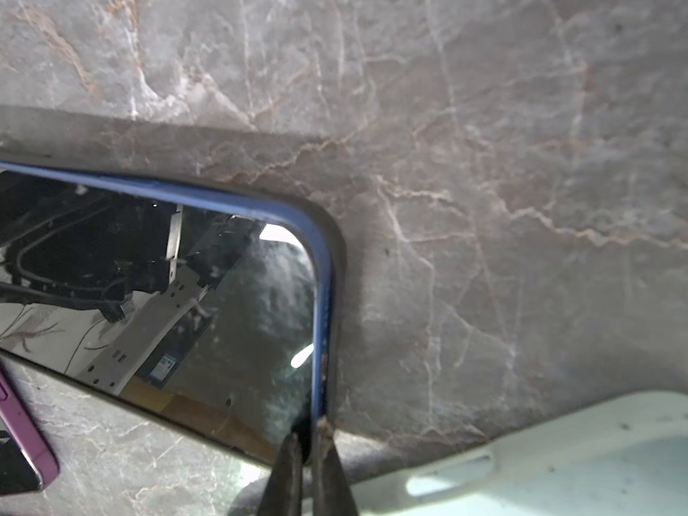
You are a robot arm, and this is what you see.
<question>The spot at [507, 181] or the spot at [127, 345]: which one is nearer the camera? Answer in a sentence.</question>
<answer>For the spot at [507, 181] versus the spot at [127, 345], closer to the camera is the spot at [507, 181].</answer>
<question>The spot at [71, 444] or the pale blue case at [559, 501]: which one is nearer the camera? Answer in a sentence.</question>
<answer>For the spot at [71, 444] versus the pale blue case at [559, 501], closer to the camera is the pale blue case at [559, 501].</answer>
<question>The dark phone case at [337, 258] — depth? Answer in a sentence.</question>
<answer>In camera coordinates, the dark phone case at [337, 258] has a depth of 3.4 inches.</answer>
